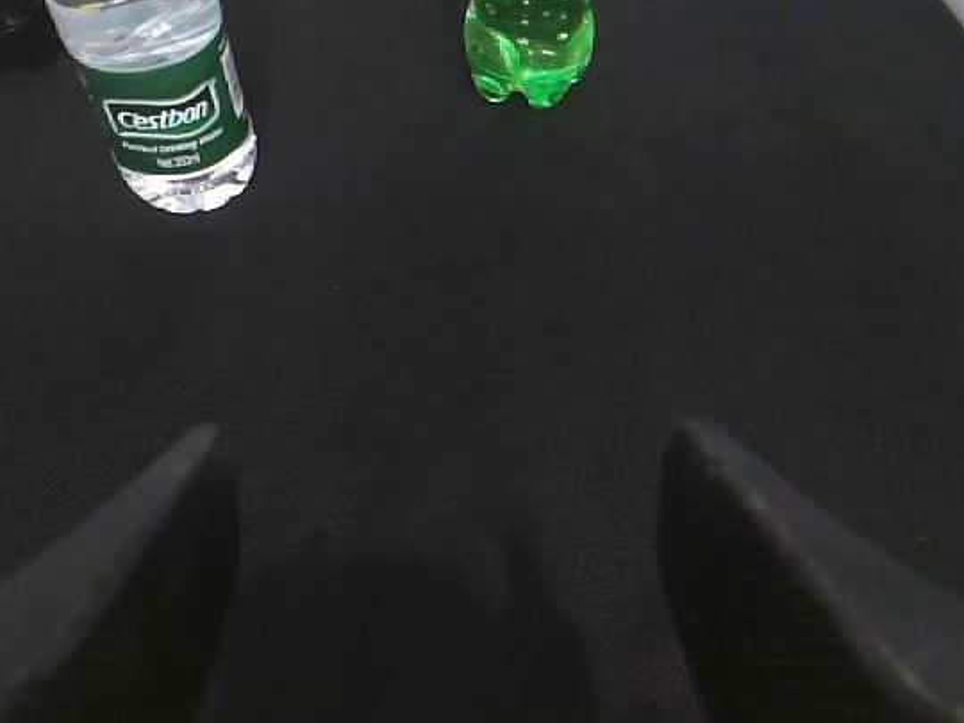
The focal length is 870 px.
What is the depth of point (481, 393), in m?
0.299
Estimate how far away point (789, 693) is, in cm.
8.5
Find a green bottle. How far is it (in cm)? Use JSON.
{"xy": [540, 8], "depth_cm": 36.2}
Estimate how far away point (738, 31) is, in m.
0.426
